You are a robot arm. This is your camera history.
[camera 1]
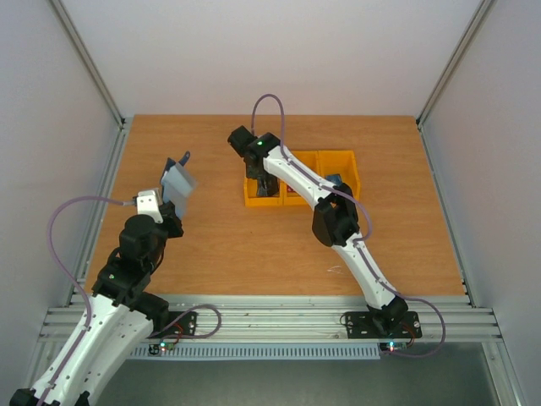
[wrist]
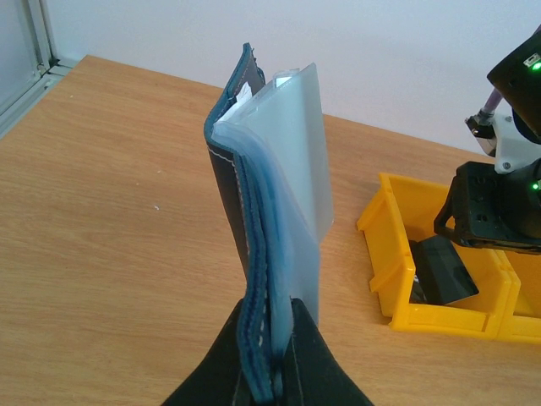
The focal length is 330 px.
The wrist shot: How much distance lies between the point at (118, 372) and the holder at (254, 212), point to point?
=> The holder at (254, 212) lies at a distance from the point at (118, 372) of about 255 mm.
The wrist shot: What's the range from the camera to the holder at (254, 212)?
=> The holder at (254, 212) sits 83 mm from the camera.
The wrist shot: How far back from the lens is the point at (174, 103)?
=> From the lens, the point at (174, 103) is about 529 mm away.
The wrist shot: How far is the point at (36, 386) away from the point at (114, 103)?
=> Between the point at (36, 386) and the point at (114, 103), the distance is 381 mm.
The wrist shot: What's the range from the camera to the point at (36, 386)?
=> From where the picture was taken, the point at (36, 386) is about 245 mm away.
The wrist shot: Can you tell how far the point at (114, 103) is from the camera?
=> Along the camera's viewing axis, the point at (114, 103) is 492 mm out.
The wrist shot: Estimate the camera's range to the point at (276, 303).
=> Seen from the camera, the point at (276, 303) lies at a depth of 74 mm.
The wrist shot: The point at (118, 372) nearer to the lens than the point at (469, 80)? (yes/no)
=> Yes.
